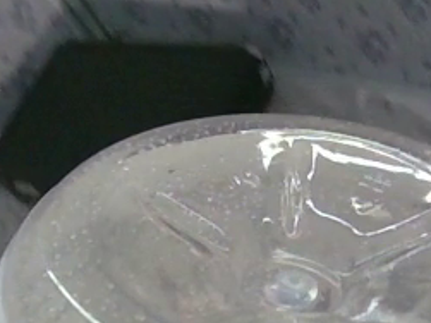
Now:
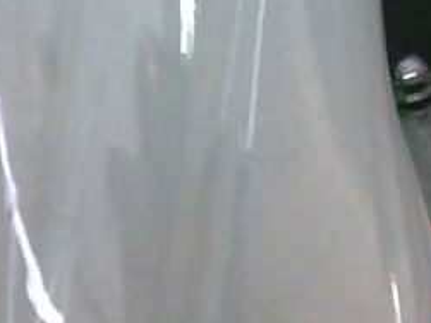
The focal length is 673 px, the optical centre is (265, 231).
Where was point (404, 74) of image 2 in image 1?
hidden
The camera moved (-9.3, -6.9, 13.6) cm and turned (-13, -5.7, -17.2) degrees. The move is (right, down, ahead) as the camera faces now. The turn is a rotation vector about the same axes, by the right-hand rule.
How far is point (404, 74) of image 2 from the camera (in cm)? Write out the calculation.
Same point in image 1: hidden, so can't triangulate
Depth by eye ≈ 48.7 cm
